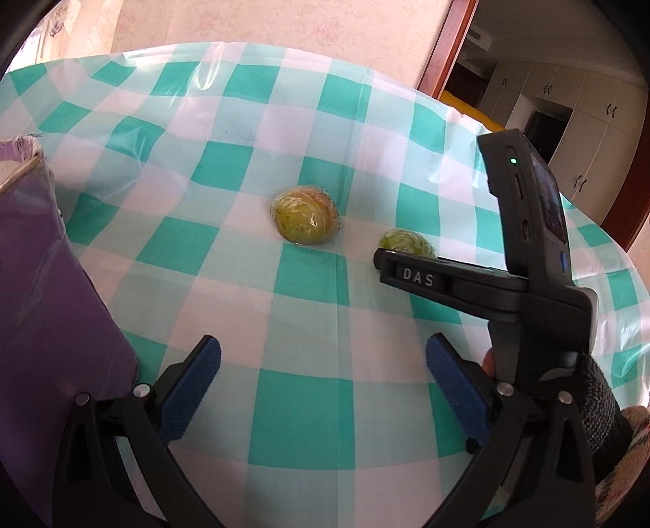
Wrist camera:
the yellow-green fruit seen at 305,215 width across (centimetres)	5.5
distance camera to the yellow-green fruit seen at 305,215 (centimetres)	20.8
